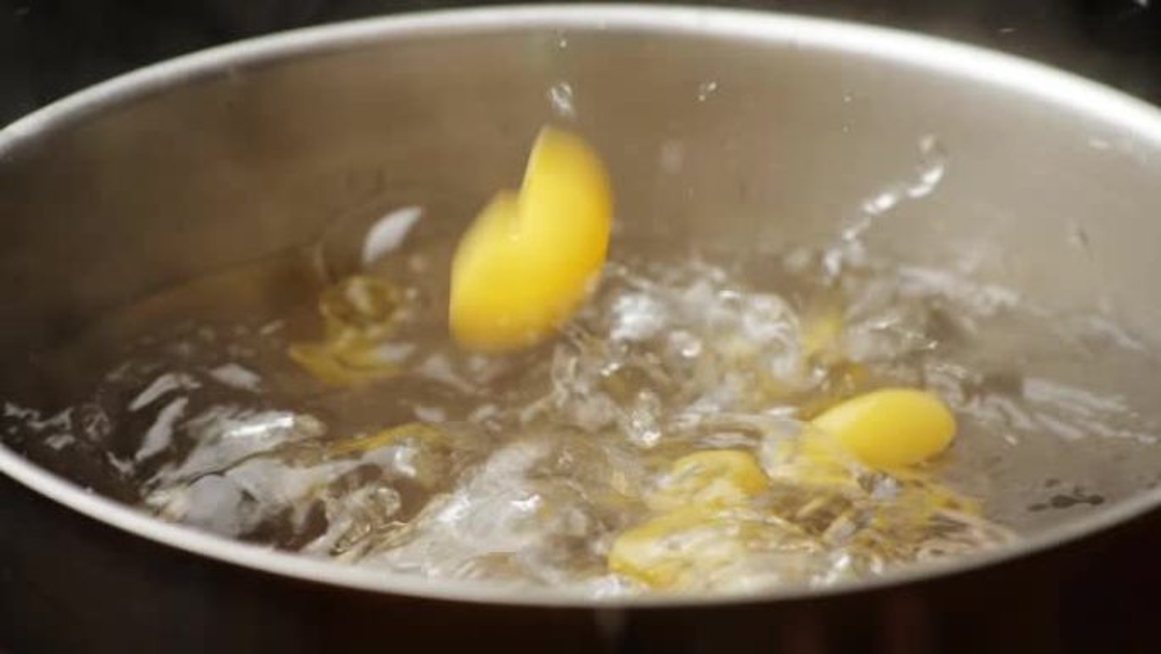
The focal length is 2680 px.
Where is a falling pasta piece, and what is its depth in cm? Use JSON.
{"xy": [533, 250], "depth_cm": 40.6}
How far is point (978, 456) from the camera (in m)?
0.392
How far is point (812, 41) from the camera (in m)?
0.437
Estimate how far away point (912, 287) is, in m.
0.436
